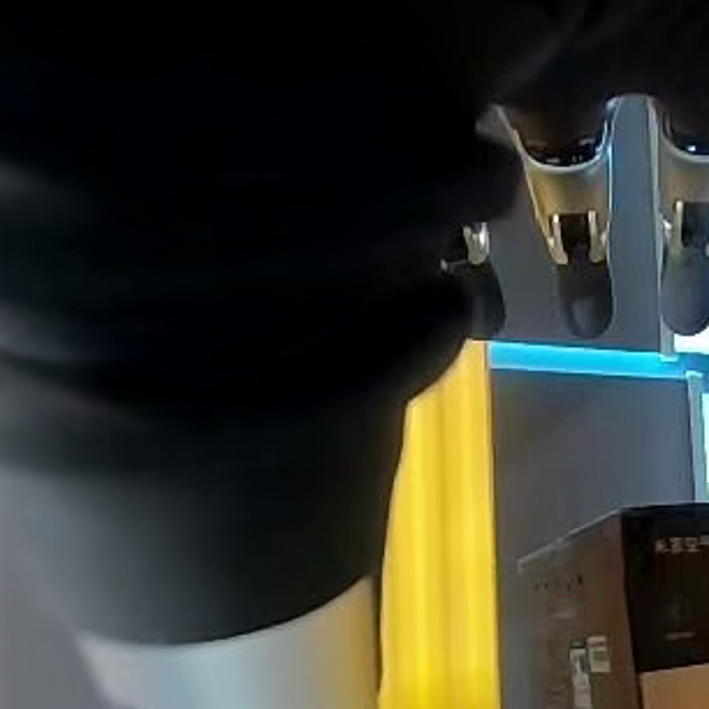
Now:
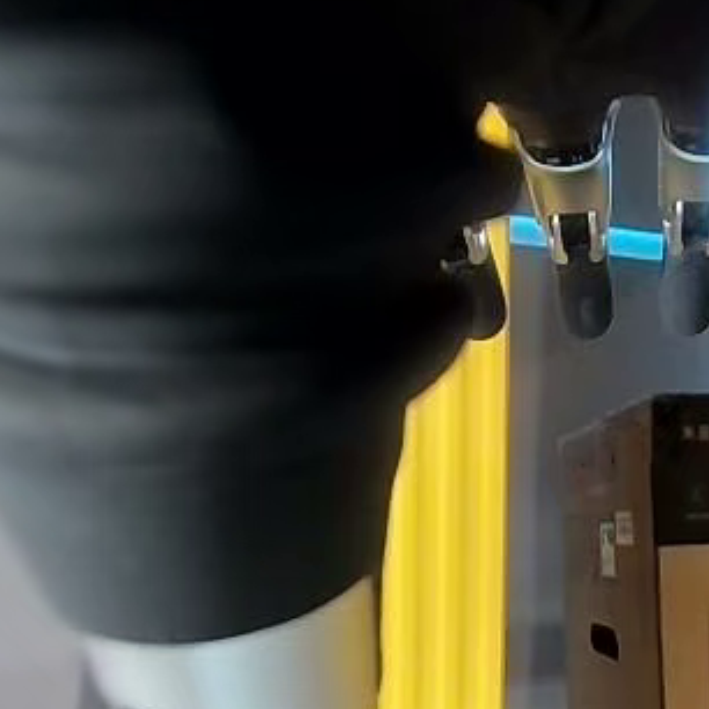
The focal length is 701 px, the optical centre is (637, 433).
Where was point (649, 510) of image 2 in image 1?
[627, 633]
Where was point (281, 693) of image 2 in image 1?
on the gripper
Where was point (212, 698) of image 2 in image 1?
on the gripper
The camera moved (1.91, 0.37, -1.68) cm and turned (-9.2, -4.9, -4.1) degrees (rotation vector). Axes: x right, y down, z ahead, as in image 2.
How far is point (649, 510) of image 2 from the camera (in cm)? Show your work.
Match in image 1: (627, 633)
Lens distortion: small
With the camera's turn undone = (627, 633) rotated by (9.2, 4.9, 4.1) degrees = (677, 517)
Shift in x = 677 − 649 = 28 px
Pixels from centre = 677 − 637 = 40 px
Depth = (focal length × move right − pixels from centre × move ahead) ÷ shift = (701 × 1.91 − 40 × (-1.68)) ÷ 28 = (1338.91 − (-67.2)) ÷ 28 = 1406.11 ÷ 28 = 50.2 cm
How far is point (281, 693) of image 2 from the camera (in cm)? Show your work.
Match in image 1: it moves with the camera, so can't triangulate
Depth ≈ 8.1 cm
